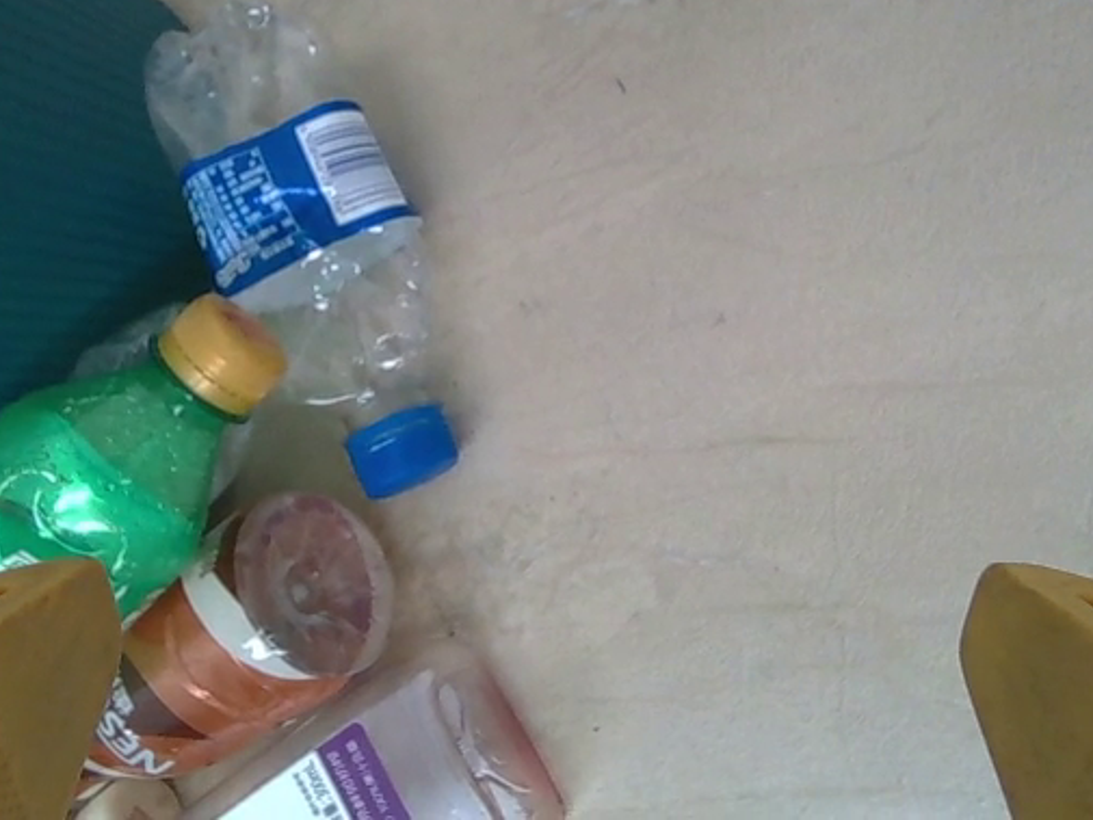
compared to the blue cap at [397, 453], the orange cap at [219, 349] is more to the left in this shot.
Given the location of the orange cap at [219, 349], the move that brings the purple grape label at [353, 764] there in camera terms is 2.9 centimeters left, 11.1 centimeters up and 1.6 centimeters back.
the on-screen vertical direction for getting the purple grape label to the blue cap at [397, 453] is up
